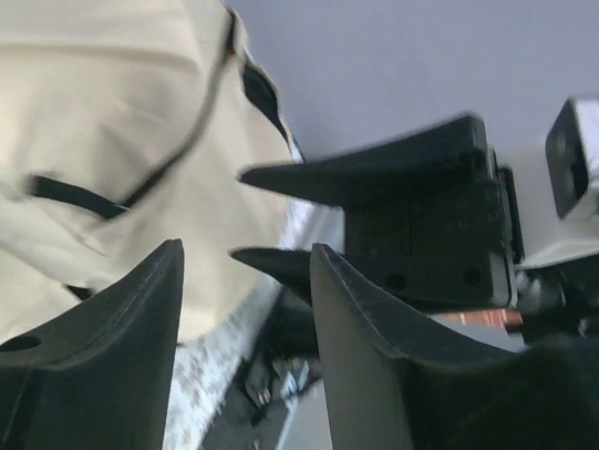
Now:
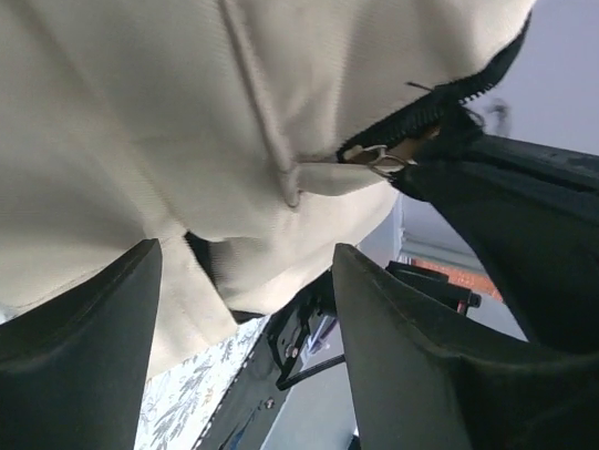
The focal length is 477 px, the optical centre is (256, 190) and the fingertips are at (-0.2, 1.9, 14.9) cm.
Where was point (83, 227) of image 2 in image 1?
out of view
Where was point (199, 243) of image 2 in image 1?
[79, 290]
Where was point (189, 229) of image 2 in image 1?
[65, 283]
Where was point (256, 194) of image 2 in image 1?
[79, 253]
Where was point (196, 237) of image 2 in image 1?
[74, 287]
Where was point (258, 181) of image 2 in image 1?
[74, 246]
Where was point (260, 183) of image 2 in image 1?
[76, 247]
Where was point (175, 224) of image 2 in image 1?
[54, 282]
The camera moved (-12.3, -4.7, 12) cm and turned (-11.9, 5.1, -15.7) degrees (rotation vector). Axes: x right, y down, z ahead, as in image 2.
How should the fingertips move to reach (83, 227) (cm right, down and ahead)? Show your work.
Match in image 1: out of view, so can't triangulate
Depth by eye ≈ 13.8 cm
Right of the camera = (x - centre x) · depth / focal length = (83 - 256) · 13.8 / 477 = -5.0 cm
Down from the camera = (y - centre y) · depth / focal length = (227 - 190) · 13.8 / 477 = 1.1 cm
Offset = (right, down, depth) - fingertips = (-5.0, 1.1, 13.8) - (-0.2, 1.9, 14.9) = (-4.8, -0.8, -1.1) cm
If I closed now, would that point be between the fingertips? maybe
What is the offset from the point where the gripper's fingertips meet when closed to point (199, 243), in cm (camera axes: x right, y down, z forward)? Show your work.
Match in image 1: (79, 290)
Lens distortion: small
Corrected for the turn = (79, 290) rotated by (11.9, -5.1, 15.7) degrees = (24, 134)
Parallax in x = 24 - 199 = -175 px
Pixels from centre = 24 - 256 = -232 px
Depth = (focal length · move right - pixels from centre · move ahead) / parallax = (477 · (-12.3) - (-232) · 12) / (-175) = (-5867.1 - (-2784)) / (-175) = -3083.1 / (-175) = 17.6 cm
Right of the camera = (x - centre x) · depth / focal length = (199 - 256) · 17.6 / 477 = -2.1 cm
Down from the camera = (y - centre y) · depth / focal length = (243 - 190) · 17.6 / 477 = 2.0 cm
Offset = (right, down, depth) - fingertips = (-2.1, 2.0, 17.6) - (-0.2, 1.9, 14.9) = (-1.9, 0.1, 2.7) cm
If I closed now, would that point be between the fingertips? no
